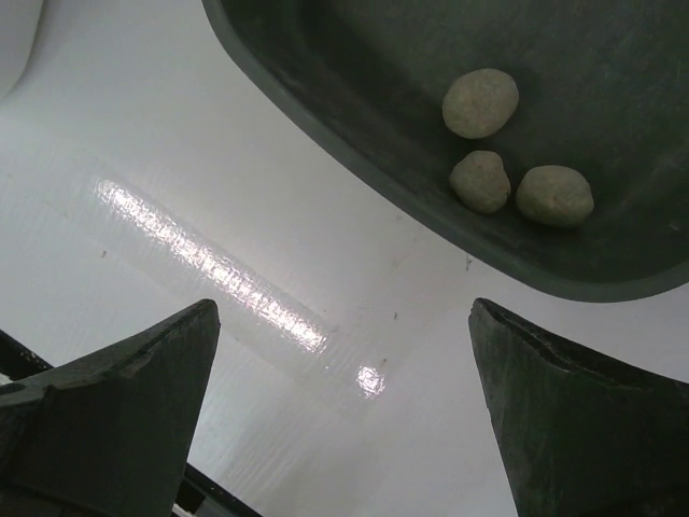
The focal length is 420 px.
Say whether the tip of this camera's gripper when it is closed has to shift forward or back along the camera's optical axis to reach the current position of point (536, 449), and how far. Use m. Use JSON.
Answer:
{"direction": "back", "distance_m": 0.051}

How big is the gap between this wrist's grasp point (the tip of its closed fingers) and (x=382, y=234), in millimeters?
100

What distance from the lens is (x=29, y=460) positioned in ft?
0.198

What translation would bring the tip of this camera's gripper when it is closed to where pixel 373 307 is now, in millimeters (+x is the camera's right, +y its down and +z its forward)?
(17, 13, 103)

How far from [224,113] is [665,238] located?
9.14 inches

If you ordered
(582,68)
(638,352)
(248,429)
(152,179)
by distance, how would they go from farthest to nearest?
(248,429)
(152,179)
(638,352)
(582,68)

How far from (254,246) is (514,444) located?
0.187m

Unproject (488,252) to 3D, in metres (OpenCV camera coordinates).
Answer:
(0.058, -0.002, 0.174)

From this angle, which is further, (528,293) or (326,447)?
(326,447)

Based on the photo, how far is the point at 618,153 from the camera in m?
0.210

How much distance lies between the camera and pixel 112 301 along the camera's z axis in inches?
11.19

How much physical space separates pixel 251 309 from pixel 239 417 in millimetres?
80

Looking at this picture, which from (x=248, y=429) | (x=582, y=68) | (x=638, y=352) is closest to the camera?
(x=582, y=68)

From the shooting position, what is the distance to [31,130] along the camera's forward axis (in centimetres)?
26.7

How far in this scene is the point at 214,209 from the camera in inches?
10.11

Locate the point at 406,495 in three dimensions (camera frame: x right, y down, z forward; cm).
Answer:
(3.9, 15.8, 27.7)

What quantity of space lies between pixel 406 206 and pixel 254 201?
0.111 meters

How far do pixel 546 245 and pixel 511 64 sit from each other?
0.093 metres

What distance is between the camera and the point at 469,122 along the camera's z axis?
202 millimetres

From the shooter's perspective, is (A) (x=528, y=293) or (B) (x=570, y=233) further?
(A) (x=528, y=293)

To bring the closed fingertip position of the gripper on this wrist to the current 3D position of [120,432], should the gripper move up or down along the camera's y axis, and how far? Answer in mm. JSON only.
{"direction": "down", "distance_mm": 18}

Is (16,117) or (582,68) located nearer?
(582,68)

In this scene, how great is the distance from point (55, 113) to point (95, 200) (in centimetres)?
5.8

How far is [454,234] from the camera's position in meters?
0.175

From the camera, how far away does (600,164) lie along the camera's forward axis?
21.3 cm

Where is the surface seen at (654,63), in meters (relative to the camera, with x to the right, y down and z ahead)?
(0.147, -0.094, 0.200)

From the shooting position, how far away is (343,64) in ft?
0.736
